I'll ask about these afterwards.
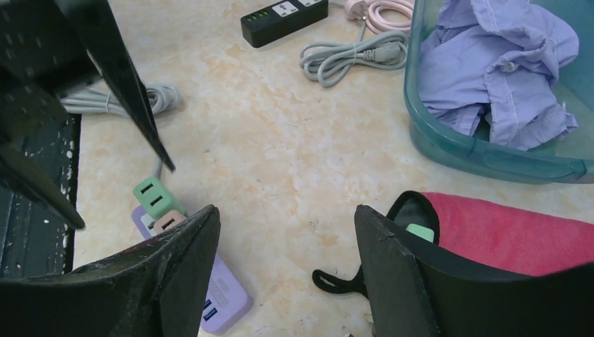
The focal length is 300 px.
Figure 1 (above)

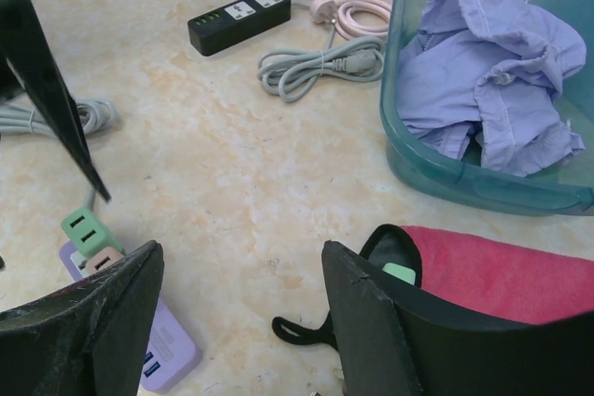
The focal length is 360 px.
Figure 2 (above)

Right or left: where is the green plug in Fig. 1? left
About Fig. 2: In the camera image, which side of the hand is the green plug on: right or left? left
